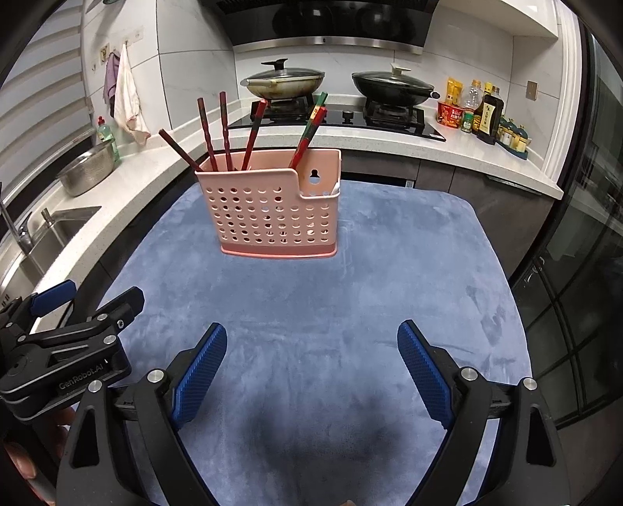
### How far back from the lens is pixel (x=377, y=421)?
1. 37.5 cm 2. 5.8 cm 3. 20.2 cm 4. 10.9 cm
3

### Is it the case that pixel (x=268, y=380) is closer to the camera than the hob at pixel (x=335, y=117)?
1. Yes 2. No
1

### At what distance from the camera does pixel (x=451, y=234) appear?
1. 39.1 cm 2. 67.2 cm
1

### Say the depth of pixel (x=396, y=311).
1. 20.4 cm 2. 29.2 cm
2

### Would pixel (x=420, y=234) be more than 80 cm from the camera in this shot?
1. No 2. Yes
1

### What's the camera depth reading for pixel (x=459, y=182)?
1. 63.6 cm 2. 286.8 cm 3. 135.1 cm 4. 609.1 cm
1

